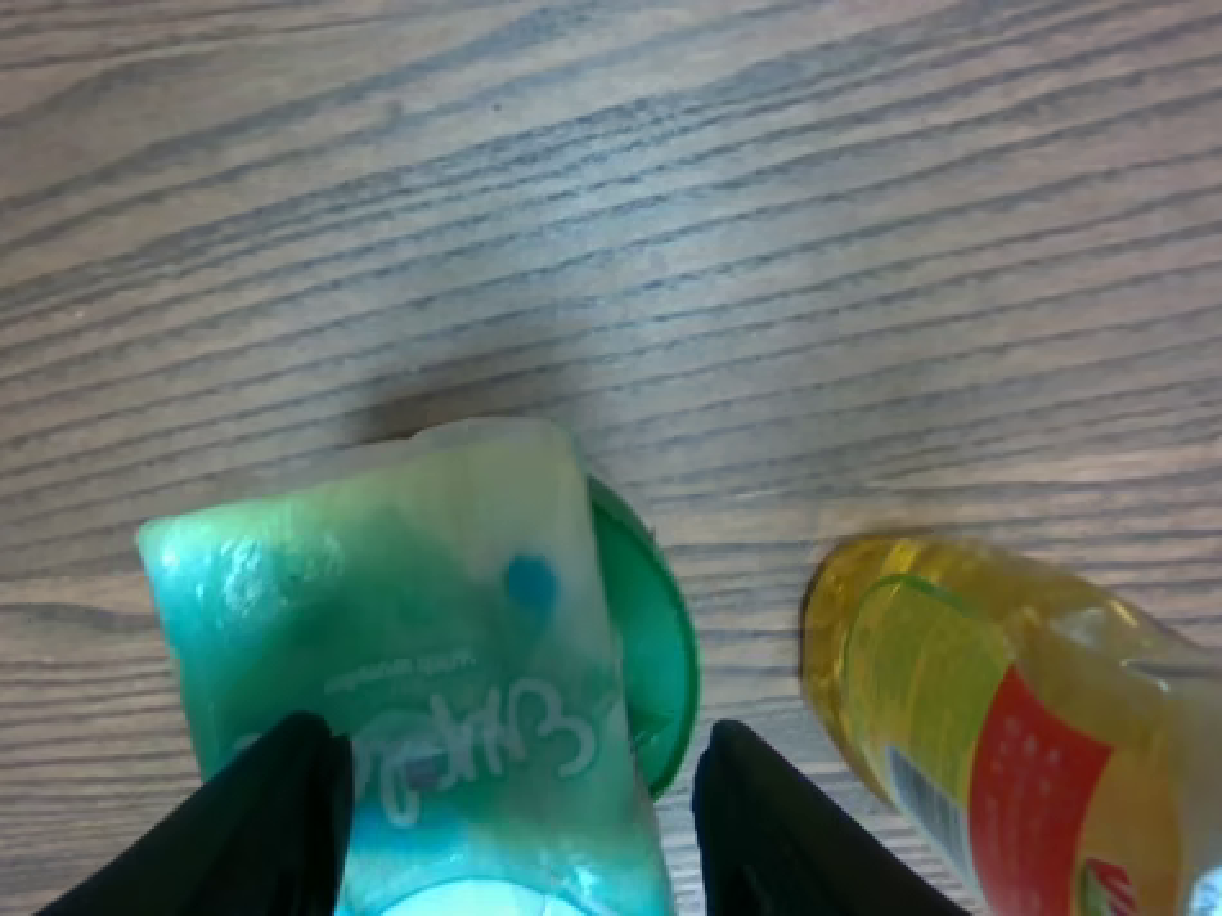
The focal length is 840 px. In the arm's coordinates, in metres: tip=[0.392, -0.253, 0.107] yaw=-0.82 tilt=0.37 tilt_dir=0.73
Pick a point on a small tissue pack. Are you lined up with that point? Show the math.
Small tissue pack: pixel (394, 605)
Where the gripper would land: (503, 760)
Error right in the image ≈ -0.012 m
Error up in the image ≈ 0.018 m
Image right, in the arm's axes = (cos(yaw), sin(yaw)) = (cos(-0.82), sin(-0.82)) = (0.682, -0.731)
Image up, in the arm's axes = (-sin(yaw), cos(yaw)) = (0.731, 0.682)
Move = error right × image right + error up × image up = -0.012 × (0.682, -0.731) + 0.018 × (0.731, 0.682) = (0.005, 0.021) m
New position = tip + move = (0.392, -0.253) + (0.005, 0.021) = (0.397, -0.232) m
Length of the move = √(0.005² + 0.021²) = 0.022 m
Lined up (within 0.02 m)? 0.022 ≥ 0.02, so no
